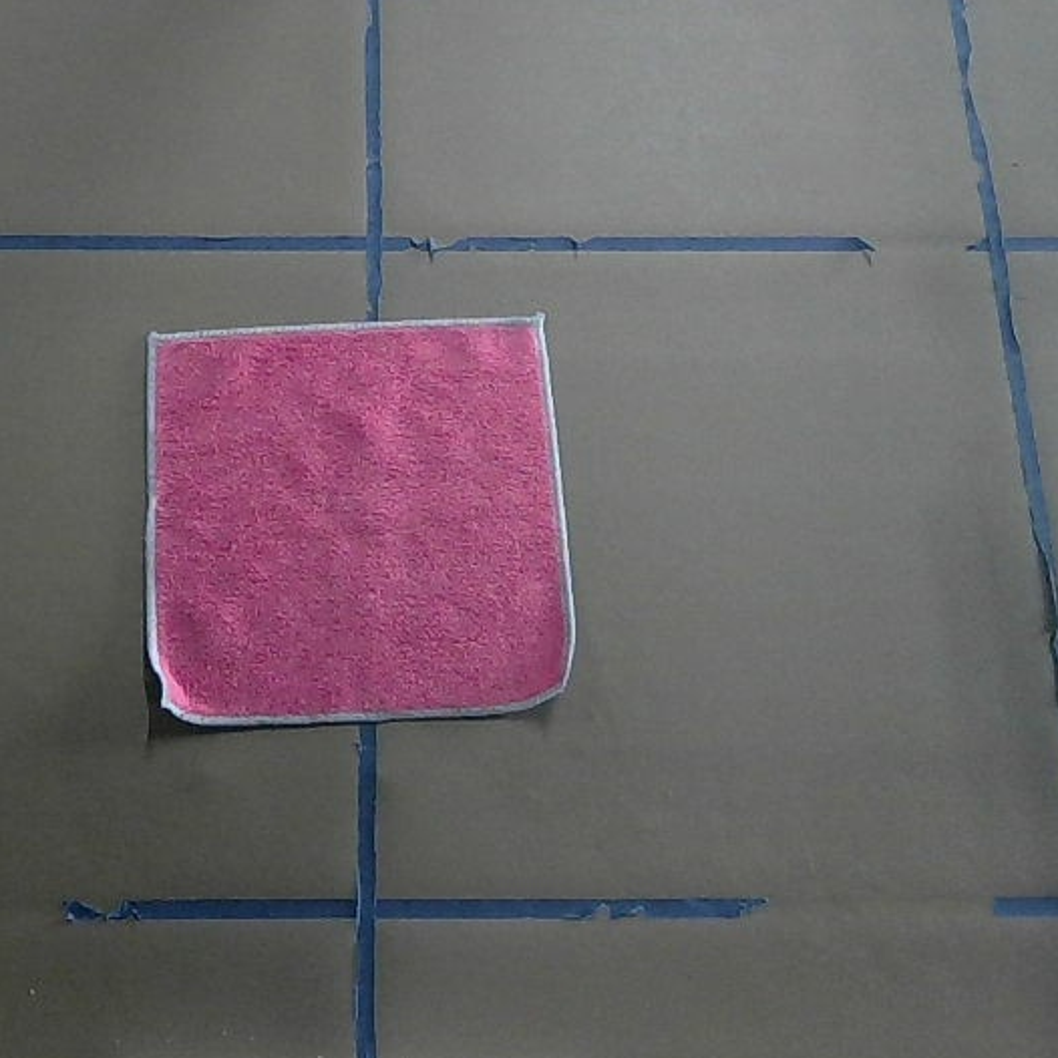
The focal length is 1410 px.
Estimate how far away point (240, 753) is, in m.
0.79
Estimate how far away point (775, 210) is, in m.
0.91
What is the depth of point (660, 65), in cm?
94.3
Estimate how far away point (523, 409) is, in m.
0.85
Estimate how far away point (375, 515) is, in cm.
82.8
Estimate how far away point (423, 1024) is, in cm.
73.5
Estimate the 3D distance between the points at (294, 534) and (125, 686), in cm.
12.9
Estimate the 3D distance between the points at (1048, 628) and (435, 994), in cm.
40.9
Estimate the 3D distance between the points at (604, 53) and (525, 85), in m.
0.06
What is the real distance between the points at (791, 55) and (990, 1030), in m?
0.60
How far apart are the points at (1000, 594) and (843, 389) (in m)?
0.15
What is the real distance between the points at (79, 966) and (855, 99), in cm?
71.6
